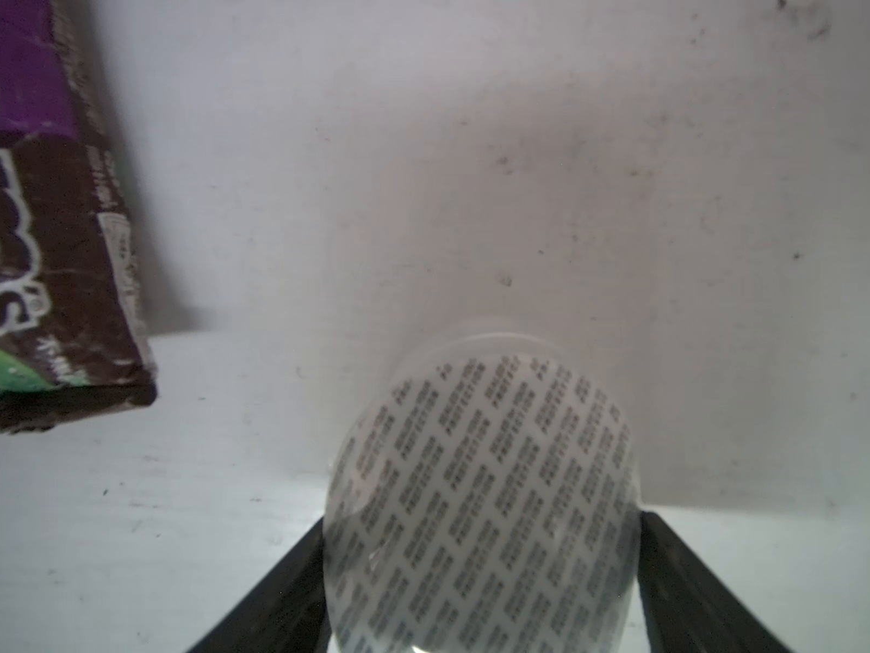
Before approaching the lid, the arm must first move 0.1 centimeters to the left and 2.4 centimeters up.
